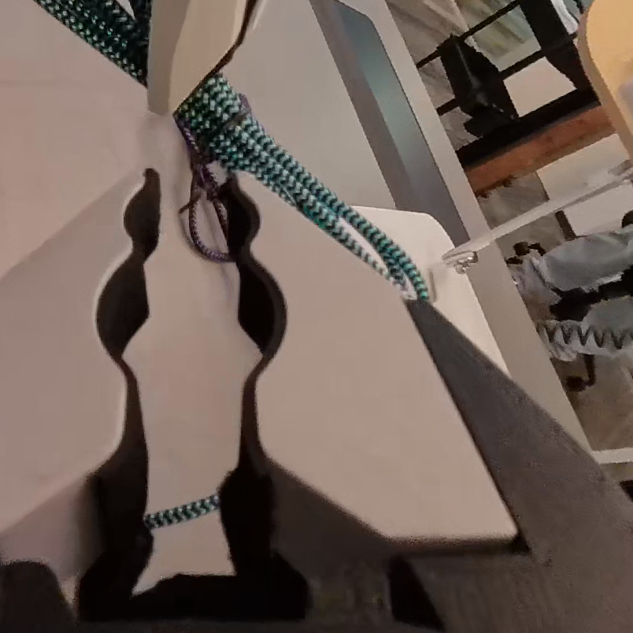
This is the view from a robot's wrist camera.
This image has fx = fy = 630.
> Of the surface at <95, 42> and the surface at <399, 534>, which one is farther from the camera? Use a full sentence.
From the camera's viewpoint, the farther of the surface at <399, 534> and the surface at <95, 42> is the surface at <95, 42>.
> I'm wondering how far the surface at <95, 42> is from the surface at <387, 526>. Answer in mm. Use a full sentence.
The 3D distance between the surface at <387, 526> and the surface at <95, 42> comes to 125 mm.
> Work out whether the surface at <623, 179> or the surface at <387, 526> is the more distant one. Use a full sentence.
Seen from the camera, of the surface at <623, 179> and the surface at <387, 526> the further one is the surface at <623, 179>.
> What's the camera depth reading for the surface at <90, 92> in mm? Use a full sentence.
Measured from the camera, the surface at <90, 92> is 262 mm away.
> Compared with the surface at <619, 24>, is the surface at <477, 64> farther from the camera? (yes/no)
yes
